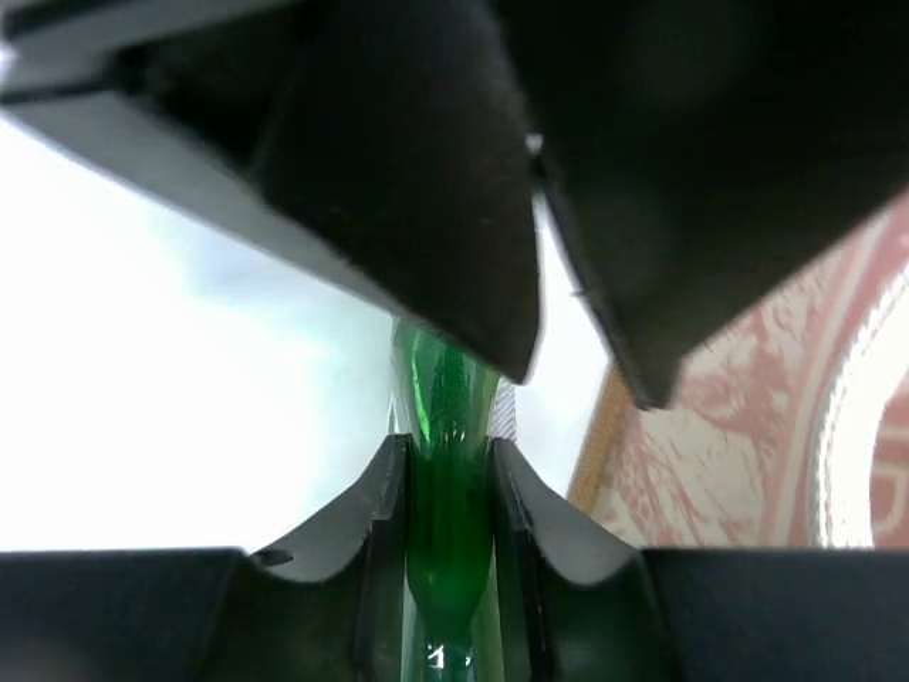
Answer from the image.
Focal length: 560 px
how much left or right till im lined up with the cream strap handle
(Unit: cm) right 8.5 cm
